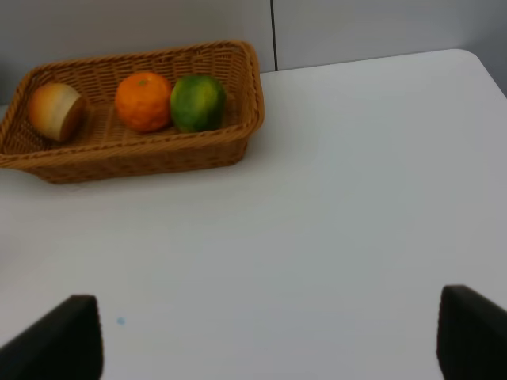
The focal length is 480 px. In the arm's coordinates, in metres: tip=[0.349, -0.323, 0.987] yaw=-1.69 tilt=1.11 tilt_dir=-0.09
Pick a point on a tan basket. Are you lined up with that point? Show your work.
Tan basket: at (135, 162)
Where the gripper would land, going straight down: below the image
Error right in the image ≈ -0.153 m
Error up in the image ≈ 0.323 m
Image right, in the arm's axes = (cos(yaw), sin(yaw)) = (cos(-1.69), sin(-1.69)) = (-0.119, -0.993)
Image up, in the arm's axes = (-sin(yaw), cos(yaw)) = (0.993, -0.119)
Move = error right · image right + error up · image up = -0.153 · (-0.119, -0.993) + 0.323 · (0.993, -0.119) = (0.339, 0.113) m
Target = tip + move = (0.349, -0.323) + (0.339, 0.113) = (0.688, -0.210) m
Length of the move = √(0.339² + 0.113²) = 0.357 m
Lined up (within 0.02 m)? 0.357 ≥ 0.02, so no
